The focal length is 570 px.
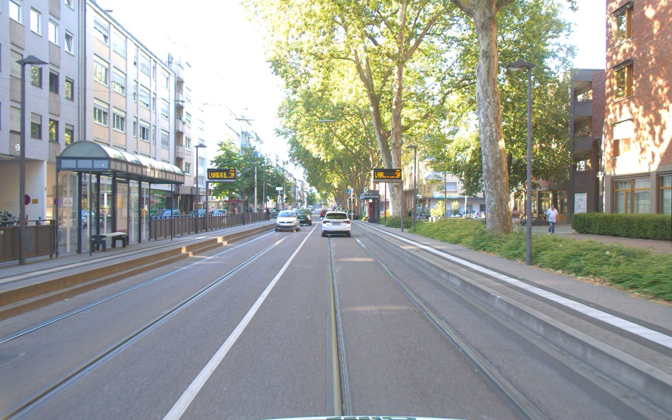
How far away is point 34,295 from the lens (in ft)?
29.4

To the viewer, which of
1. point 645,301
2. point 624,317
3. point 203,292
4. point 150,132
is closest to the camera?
point 624,317

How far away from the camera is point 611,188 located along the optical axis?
108 ft

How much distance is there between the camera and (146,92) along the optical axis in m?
50.2

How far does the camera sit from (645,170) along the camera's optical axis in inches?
1155

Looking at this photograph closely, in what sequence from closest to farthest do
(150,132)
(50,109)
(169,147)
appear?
(50,109) → (150,132) → (169,147)

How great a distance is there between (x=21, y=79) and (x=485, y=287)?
29518 millimetres

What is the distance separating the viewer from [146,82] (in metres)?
50.0

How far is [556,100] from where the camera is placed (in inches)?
1829

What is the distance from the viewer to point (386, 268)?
15.1 meters

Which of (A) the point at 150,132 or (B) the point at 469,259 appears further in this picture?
(A) the point at 150,132

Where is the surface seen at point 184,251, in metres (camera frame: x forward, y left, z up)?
(18.52, 5.13, -1.42)

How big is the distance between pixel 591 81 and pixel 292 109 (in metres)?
31.9

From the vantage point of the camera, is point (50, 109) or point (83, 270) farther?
point (50, 109)

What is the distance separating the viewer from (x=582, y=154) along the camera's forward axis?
5334 centimetres

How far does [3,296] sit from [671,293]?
942 cm

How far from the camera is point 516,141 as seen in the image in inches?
1862

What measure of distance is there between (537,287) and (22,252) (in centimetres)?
1108

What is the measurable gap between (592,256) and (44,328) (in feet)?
30.7

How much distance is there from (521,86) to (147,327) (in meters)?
41.1

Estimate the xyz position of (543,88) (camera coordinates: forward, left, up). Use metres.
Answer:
(48.08, -17.20, 9.59)

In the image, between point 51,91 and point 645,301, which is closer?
point 645,301

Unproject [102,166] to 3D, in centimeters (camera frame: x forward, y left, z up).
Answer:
(1488, 629, 100)
